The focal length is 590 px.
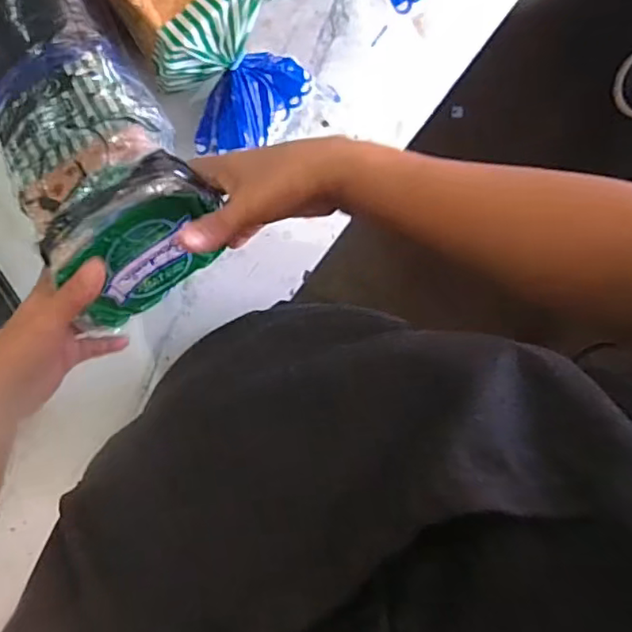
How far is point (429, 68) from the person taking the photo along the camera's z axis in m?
0.618

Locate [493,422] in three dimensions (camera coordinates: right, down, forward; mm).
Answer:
(55, 35, 222)

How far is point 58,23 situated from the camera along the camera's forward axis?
17.00 inches

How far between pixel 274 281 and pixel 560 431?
0.399 metres

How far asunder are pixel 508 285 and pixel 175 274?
0.239 metres

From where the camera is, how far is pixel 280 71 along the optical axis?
552 millimetres

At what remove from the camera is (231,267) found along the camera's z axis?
585 mm

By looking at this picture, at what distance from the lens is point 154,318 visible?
22.05 inches

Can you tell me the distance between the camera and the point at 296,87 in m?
0.553

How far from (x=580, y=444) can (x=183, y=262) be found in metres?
0.318

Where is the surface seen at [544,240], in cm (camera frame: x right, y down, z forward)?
(11.4, -4.2, 35.2)

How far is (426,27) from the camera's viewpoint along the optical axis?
617mm

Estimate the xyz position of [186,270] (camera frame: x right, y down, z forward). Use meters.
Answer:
(-0.109, -0.038, 0.469)

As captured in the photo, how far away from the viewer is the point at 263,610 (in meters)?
0.194

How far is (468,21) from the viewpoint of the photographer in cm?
60.8
